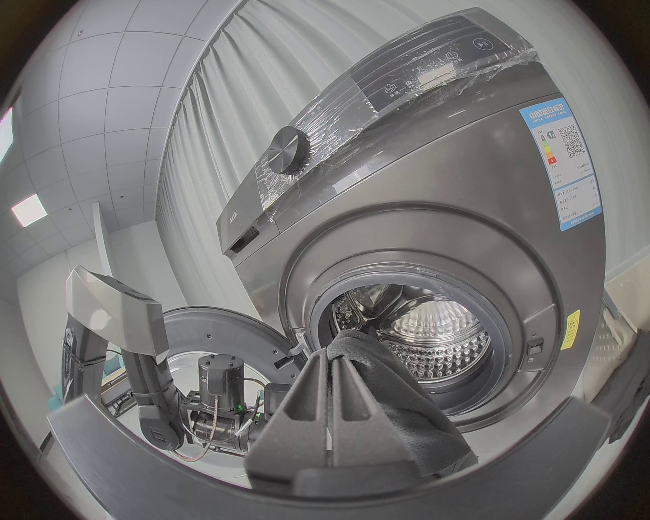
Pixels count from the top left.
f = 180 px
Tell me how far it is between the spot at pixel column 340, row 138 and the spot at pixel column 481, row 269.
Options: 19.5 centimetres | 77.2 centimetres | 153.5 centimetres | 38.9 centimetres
19.5 centimetres
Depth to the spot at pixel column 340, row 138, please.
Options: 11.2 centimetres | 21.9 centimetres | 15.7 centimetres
15.7 centimetres
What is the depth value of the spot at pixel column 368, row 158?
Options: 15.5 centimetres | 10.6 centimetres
15.5 centimetres
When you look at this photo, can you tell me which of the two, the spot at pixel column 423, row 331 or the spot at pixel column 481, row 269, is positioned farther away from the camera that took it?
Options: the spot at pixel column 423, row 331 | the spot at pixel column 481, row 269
the spot at pixel column 423, row 331
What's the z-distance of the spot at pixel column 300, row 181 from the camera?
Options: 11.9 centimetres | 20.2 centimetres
20.2 centimetres
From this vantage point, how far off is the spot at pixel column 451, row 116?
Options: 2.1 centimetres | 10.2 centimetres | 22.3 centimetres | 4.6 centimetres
10.2 centimetres
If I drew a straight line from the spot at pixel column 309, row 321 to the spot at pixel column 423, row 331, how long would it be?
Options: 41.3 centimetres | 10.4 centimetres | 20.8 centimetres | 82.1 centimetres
41.3 centimetres
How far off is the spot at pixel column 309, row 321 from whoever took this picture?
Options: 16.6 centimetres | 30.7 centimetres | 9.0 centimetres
30.7 centimetres
